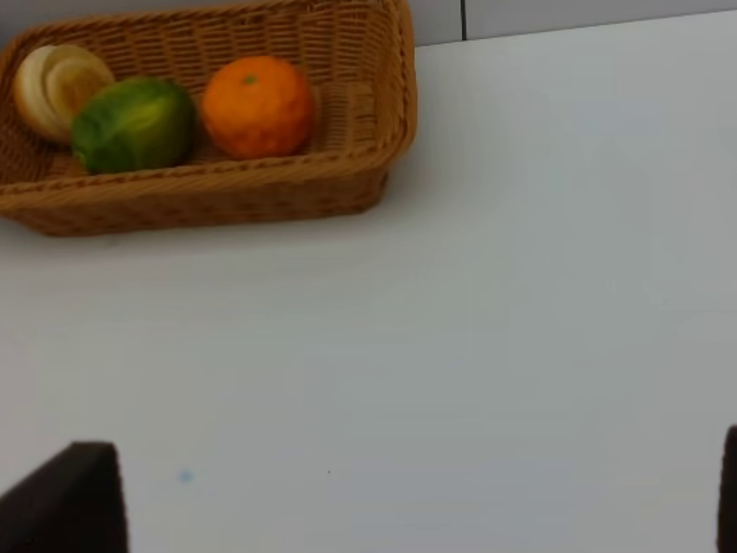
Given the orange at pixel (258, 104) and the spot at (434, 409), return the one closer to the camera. The spot at (434, 409).
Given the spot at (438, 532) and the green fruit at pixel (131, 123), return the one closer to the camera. The spot at (438, 532).
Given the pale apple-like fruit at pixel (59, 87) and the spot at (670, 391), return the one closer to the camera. The spot at (670, 391).
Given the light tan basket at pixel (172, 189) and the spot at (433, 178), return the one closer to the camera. The light tan basket at pixel (172, 189).
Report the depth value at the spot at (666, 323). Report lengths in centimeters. That's 45.1 centimeters.
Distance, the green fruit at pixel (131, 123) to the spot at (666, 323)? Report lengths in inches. Estimated: 13.2 inches.
